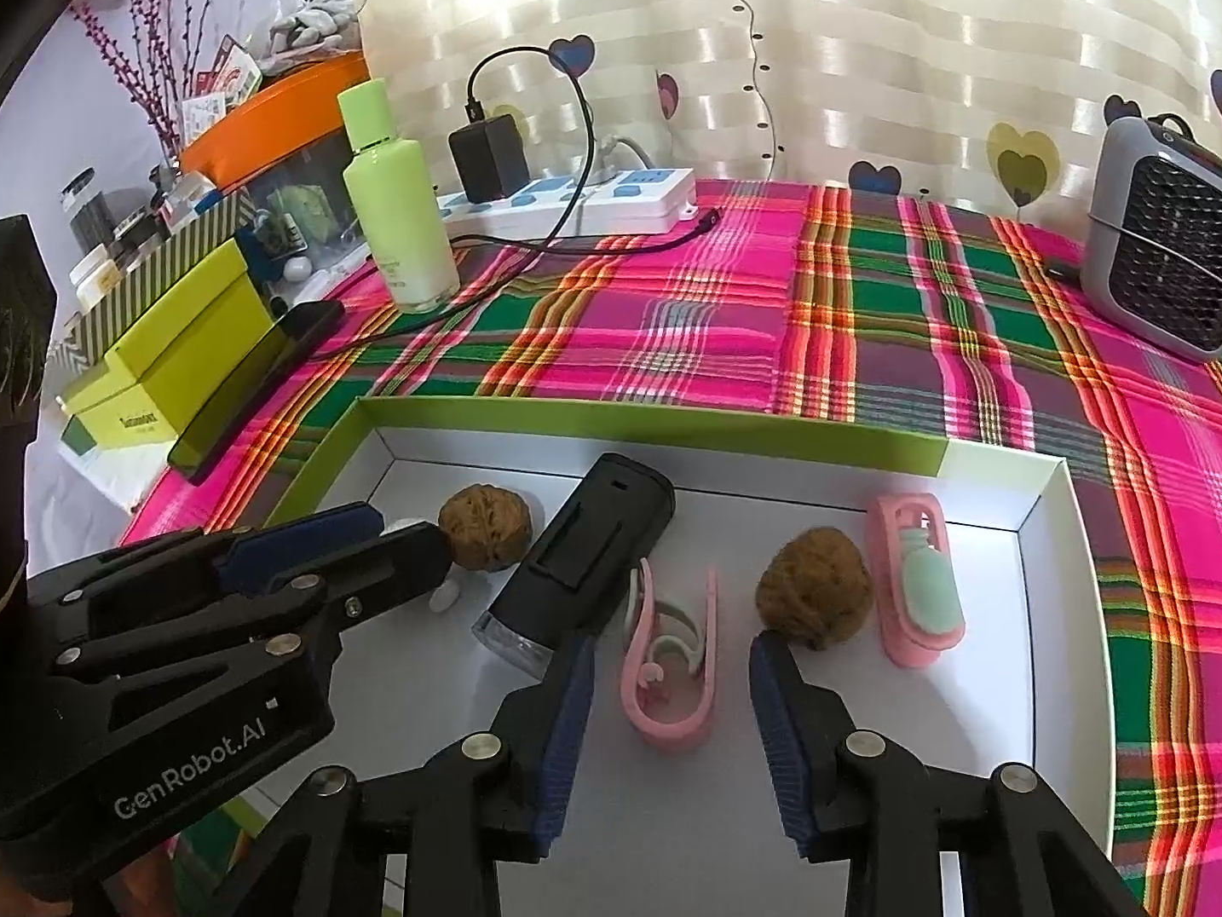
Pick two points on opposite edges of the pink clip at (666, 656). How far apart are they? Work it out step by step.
Real span ≈ 2.1 cm
Edge pixels: (627, 652), (715, 663)
Apparent span = √((715 - 627)² + (663 - 652)²) = 89 px
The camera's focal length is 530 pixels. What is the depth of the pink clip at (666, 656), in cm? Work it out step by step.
Depth = focal length · real span / apparent span = 530 · 2.1 / 89 = 12.5 cm
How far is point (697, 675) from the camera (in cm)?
11.9
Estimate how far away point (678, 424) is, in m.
0.147
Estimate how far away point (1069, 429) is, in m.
0.168
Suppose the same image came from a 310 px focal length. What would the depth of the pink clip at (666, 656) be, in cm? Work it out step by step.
Depth = focal length · real span / apparent span = 310 · 2.1 / 89 = 7.3 cm
